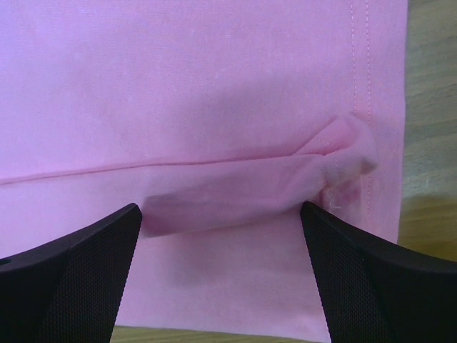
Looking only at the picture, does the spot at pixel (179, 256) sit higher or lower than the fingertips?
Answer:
lower
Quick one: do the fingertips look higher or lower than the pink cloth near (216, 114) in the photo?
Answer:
lower
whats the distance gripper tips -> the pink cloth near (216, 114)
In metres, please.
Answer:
0.050
